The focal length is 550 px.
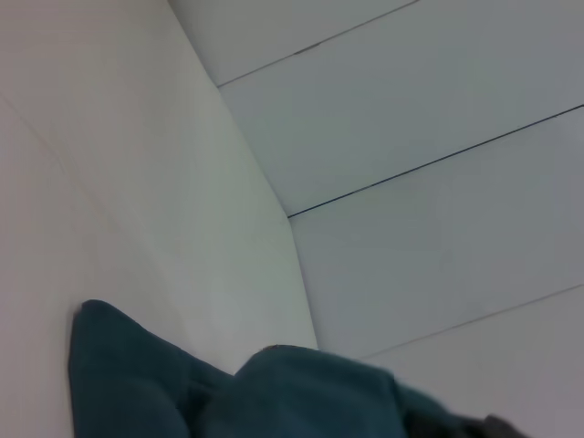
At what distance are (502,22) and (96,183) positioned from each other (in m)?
0.831

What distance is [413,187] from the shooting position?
1.190 meters

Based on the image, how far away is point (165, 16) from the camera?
80.5 centimetres

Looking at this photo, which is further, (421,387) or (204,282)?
(421,387)

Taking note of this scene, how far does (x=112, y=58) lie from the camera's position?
0.537 meters

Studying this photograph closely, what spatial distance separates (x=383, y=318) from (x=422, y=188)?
1.003 feet

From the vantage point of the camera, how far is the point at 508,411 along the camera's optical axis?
2.849 ft

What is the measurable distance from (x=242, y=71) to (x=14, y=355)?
2.564 ft

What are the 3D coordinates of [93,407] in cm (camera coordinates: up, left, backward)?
(-8.9, 9.2, -26.9)

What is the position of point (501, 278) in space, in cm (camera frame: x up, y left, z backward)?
(-10.1, -38.8, -100.9)

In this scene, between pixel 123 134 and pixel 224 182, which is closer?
pixel 123 134

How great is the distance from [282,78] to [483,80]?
0.385 metres

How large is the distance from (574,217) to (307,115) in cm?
52.6

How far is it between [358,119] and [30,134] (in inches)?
31.88

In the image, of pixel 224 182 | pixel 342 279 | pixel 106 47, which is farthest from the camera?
pixel 342 279

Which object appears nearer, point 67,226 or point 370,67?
point 67,226

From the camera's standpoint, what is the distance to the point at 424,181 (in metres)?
1.189

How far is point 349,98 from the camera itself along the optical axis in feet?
3.425

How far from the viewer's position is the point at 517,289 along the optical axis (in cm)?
98.5

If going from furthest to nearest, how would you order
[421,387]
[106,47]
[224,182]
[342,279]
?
[342,279] > [421,387] > [224,182] > [106,47]

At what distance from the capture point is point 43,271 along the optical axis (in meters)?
0.306

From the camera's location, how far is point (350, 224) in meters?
1.198

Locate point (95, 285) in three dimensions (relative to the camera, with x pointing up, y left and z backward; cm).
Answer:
(-3.9, 12.1, -35.4)
